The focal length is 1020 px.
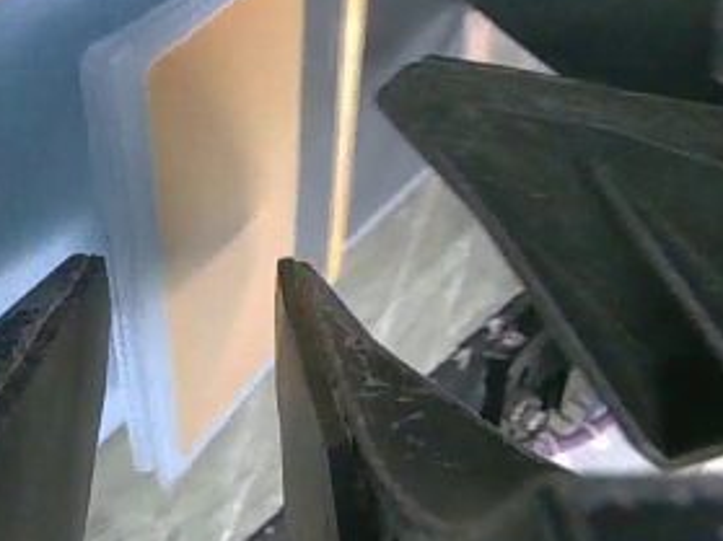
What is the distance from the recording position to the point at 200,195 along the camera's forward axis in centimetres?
14.6

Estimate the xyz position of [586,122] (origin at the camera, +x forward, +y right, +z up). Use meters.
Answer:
(0.159, 0.034, 0.023)

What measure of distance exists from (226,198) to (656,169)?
2.60 inches

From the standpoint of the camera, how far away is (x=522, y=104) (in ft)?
0.536

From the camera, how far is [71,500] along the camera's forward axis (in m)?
0.120

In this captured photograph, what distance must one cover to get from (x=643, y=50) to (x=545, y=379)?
0.203 meters

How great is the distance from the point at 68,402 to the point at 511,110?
0.277 ft

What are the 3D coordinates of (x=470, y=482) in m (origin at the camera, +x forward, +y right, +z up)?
(0.073, 0.007, -0.014)

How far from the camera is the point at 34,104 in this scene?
141 mm

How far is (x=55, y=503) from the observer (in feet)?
0.362

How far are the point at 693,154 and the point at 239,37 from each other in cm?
6.8

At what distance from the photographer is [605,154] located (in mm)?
164

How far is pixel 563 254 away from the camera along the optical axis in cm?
18.0

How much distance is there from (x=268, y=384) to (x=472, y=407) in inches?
5.50

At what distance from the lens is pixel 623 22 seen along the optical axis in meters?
0.204

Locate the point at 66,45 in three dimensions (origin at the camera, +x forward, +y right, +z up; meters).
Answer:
(0.140, -0.042, 0.032)

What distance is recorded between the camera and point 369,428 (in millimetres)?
87

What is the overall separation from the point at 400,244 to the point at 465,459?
0.629 feet
